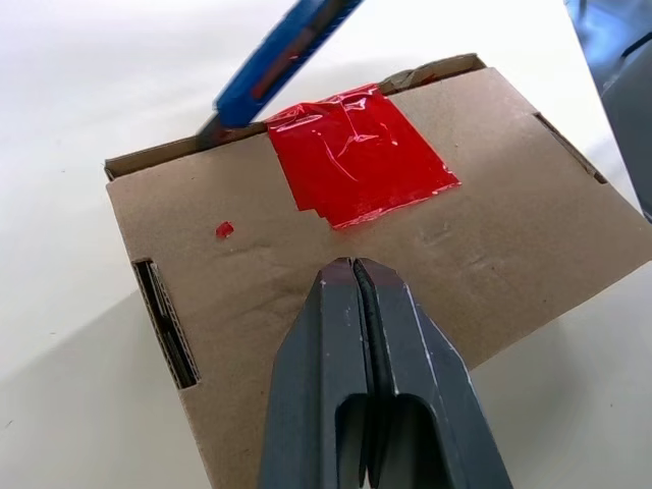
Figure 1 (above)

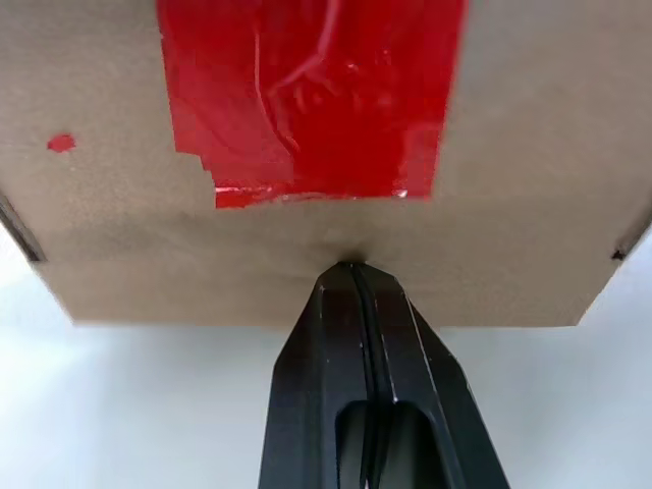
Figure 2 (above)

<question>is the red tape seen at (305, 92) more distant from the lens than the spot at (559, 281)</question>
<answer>No.</answer>
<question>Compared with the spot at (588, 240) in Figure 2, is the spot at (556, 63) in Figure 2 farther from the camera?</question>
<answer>No.</answer>
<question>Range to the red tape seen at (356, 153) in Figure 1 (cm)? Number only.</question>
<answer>12.7</answer>
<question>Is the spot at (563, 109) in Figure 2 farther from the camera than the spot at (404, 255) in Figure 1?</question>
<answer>No.</answer>
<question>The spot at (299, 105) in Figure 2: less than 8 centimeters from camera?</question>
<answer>Yes.</answer>
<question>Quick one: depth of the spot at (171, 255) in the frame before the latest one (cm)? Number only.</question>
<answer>10.6</answer>
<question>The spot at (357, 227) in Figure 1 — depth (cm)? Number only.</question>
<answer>11.5</answer>
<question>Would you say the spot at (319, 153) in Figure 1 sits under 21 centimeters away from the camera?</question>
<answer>Yes.</answer>
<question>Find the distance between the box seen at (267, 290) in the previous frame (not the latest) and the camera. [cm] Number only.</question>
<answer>10.4</answer>
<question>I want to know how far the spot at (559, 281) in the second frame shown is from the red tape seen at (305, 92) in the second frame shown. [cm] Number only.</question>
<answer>7.3</answer>
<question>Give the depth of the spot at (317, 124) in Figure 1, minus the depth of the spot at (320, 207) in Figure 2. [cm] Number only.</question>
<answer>5.2</answer>
